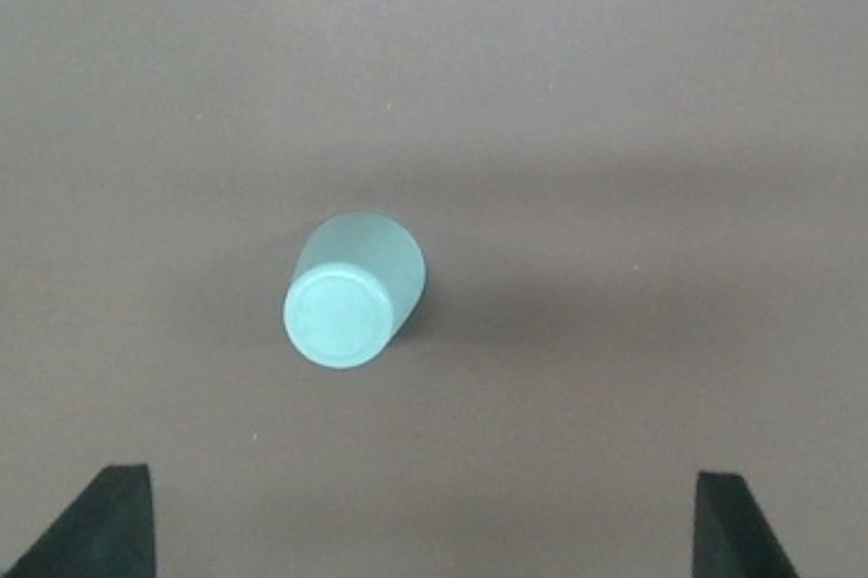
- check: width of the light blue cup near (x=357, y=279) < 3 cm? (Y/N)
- N
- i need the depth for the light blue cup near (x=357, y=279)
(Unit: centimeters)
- About 46.1 cm
